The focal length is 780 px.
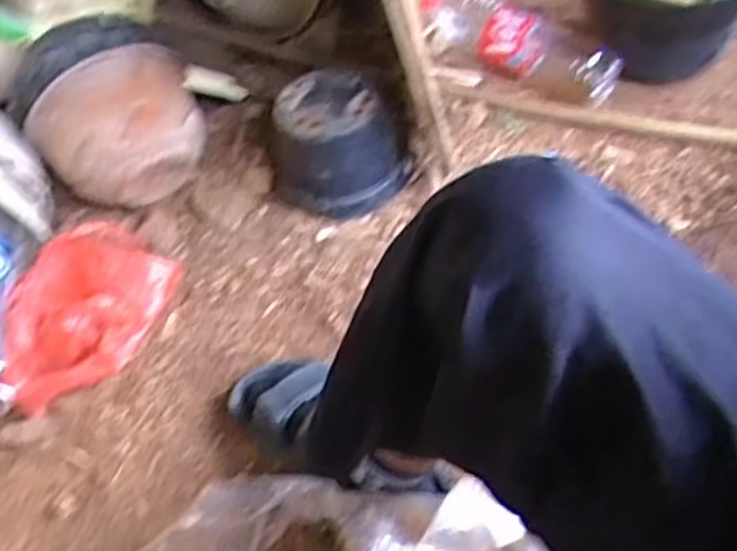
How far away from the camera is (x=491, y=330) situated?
1.155 feet

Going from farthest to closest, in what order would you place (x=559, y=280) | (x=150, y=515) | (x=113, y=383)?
(x=113, y=383) > (x=150, y=515) > (x=559, y=280)

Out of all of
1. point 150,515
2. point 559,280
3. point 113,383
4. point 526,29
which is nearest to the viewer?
point 559,280

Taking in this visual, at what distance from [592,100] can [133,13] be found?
0.644 metres

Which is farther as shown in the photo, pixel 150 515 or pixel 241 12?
pixel 241 12

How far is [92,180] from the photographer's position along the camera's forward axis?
99.0cm

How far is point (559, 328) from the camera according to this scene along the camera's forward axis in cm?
34.5

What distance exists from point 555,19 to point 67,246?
0.747 m

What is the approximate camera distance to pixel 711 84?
1.071 metres

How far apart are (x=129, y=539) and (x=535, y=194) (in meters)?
0.635

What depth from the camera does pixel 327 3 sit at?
1.267 meters

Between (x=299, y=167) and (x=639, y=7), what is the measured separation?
46.6 cm

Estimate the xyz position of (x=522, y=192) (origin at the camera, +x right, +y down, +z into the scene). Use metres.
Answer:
(0.073, -0.039, 0.364)

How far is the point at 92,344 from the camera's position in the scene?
92.2 cm

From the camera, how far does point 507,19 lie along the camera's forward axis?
111.1 centimetres

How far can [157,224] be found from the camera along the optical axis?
1.023 meters

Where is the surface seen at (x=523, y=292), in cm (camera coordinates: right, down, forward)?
(6.9, 0.7, 34.3)

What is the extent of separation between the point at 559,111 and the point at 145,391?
2.180 ft

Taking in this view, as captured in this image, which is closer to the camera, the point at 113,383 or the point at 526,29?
the point at 113,383

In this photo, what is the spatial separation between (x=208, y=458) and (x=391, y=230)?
0.350 metres

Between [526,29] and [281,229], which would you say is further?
[526,29]

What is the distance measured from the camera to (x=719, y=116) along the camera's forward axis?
3.426 feet

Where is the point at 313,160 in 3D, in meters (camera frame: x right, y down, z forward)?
(-0.068, -0.142, 0.960)
